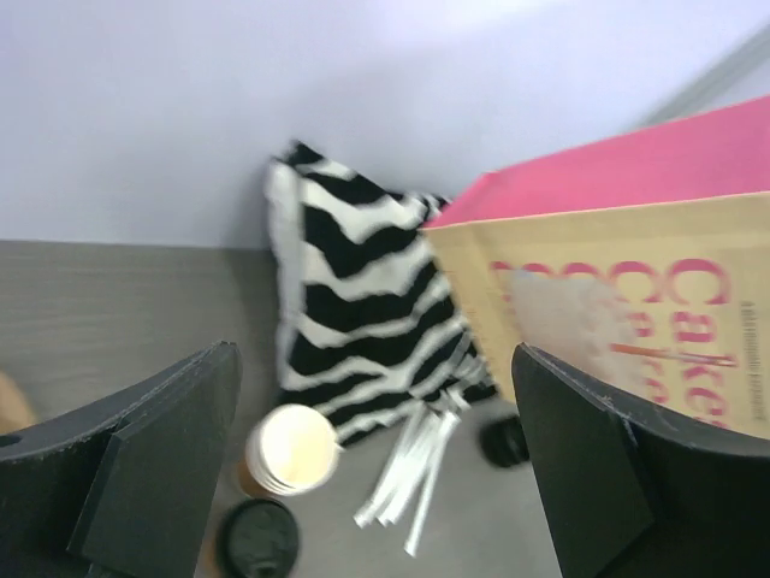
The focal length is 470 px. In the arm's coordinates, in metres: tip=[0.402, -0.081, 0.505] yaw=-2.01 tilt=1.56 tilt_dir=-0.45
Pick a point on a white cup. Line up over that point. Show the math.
White cup: at (292, 450)
Where the gripper would land: (112, 568)
Offset right in the picture: about 0.124 m
Offset up in the picture: about 0.103 m
Picture right, in the arm's axes = (cos(yaw), sin(yaw)) = (cos(-2.01), sin(-2.01)) = (-0.425, -0.905)
Picture up, in the arm's axes = (-sin(yaw), cos(yaw)) = (0.905, -0.425)
Move = offset right * picture right + offset up * picture up = 0.124 * (-0.425, -0.905) + 0.103 * (0.905, -0.425) = (0.041, -0.156) m
Target = tip + move = (0.402, -0.081) + (0.041, -0.156) = (0.443, -0.237) m
Length of the move = sqrt(0.041^2 + (-0.156)^2) = 0.161 m
Lined up before the move (within 0.02 m)? 0.161 >= 0.02, so no
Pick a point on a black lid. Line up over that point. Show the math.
Black lid: at (260, 532)
Where the gripper would land: (112, 568)
Offset right in the picture: about 0.112 m
Offset up in the picture: about 0.027 m
Picture right, in the arm's axes = (cos(yaw), sin(yaw)) = (cos(-2.01), sin(-2.01)) = (-0.425, -0.905)
Picture up, in the arm's axes = (-sin(yaw), cos(yaw)) = (0.905, -0.425)
Move = offset right * picture right + offset up * picture up = 0.112 * (-0.425, -0.905) + 0.027 * (0.905, -0.425) = (-0.023, -0.113) m
Target = tip + move = (0.402, -0.081) + (-0.023, -0.113) = (0.379, -0.194) m
Length of the move = sqrt((-0.023)^2 + (-0.113)^2) = 0.115 m
Lined up before the move (within 0.02 m)? 0.115 >= 0.02, so no
